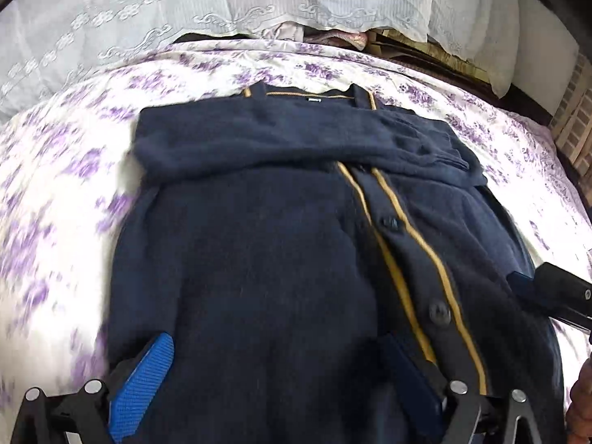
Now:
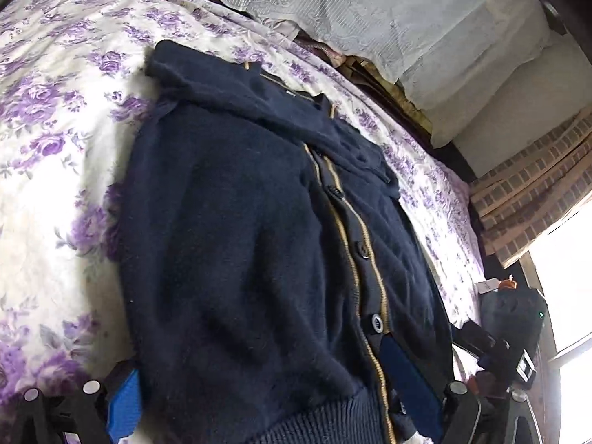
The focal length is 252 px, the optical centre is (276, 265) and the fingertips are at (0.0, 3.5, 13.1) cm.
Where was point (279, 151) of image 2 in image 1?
[301, 198]
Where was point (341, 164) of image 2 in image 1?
[398, 171]
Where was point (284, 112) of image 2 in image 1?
[305, 132]
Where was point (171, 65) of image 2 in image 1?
[153, 138]
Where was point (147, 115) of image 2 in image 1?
[130, 214]
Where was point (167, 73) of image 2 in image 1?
[147, 151]
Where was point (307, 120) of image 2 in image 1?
[340, 128]
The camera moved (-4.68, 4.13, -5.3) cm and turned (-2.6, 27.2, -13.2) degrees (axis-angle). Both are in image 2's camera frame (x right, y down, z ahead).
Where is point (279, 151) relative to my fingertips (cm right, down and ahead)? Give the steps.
In image 1: (301, 198)
Lens distortion: small
With the camera's turn undone = (301, 198) rotated by (2.6, -27.2, 13.2) degrees = (195, 175)
Parallax in x = 195 − 279 = -84 px
Pixels from centre = 195 − 276 = -81 px
Depth = (focal length × move right − pixels from centre × move ahead) / parallax = (252 × (-4.68) − (-81) × (-5.3)) / (-84) = (-1179.36 − 429.3) / (-84) = -1608.66 / (-84) = 19.2 cm
Right of the camera ≈ 0.3 cm
Down from the camera ≈ -9.4 cm
Offset = (right, down, depth) − fingertips = (0.3, -9.4, 19.2) − (0.0, 3.5, 13.1) = (0.3, -12.9, 6.1) cm
Between the fingers? no
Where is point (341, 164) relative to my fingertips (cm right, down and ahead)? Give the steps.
In image 1: (398, 171)
Lens distortion: too large to triangulate
Depth ≈ 25.7 cm
Right of the camera ≈ 7.2 cm
Down from the camera ≈ -11.3 cm
Offset = (right, down, depth) − fingertips = (7.2, -11.3, 25.7) − (0.0, 3.5, 13.1) = (7.2, -14.8, 12.6) cm
Between the fingers? no
